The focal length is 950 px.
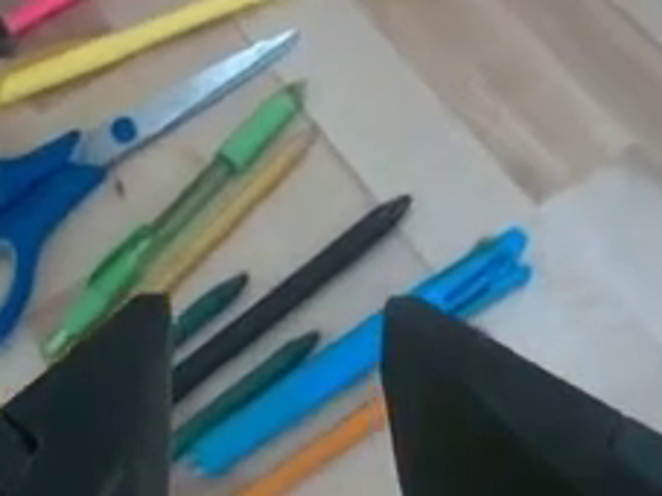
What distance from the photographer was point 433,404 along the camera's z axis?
93 mm

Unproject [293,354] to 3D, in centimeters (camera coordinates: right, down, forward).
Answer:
(-1.4, 3.6, 33.3)

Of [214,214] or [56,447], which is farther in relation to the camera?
[214,214]

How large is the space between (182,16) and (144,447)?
32.5 cm

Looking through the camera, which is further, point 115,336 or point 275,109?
point 275,109

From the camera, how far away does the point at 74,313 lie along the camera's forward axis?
0.339 meters

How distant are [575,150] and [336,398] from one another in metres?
0.126

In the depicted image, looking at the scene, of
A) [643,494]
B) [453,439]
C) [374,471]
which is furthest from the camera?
[374,471]

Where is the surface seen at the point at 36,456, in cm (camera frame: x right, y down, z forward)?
(-2.1, 1.5, 6.7)

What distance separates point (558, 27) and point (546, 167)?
6.1 cm

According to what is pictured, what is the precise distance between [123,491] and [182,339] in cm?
26.9

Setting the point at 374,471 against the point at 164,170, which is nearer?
the point at 374,471

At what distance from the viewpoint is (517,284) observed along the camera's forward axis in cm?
33.8

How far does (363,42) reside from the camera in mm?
382

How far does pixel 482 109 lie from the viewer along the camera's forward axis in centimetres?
36.7

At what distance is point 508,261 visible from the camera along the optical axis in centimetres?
33.7

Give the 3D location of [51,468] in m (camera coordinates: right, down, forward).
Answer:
(-0.020, 0.015, 0.066)

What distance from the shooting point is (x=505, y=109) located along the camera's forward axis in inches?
14.44

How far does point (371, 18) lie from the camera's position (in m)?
0.386

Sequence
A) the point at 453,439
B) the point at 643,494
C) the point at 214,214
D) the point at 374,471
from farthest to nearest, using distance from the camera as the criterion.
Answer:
1. the point at 214,214
2. the point at 374,471
3. the point at 453,439
4. the point at 643,494

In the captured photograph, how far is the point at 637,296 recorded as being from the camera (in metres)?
0.338

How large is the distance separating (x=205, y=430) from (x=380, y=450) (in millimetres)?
58

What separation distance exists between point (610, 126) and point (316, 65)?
0.112 metres
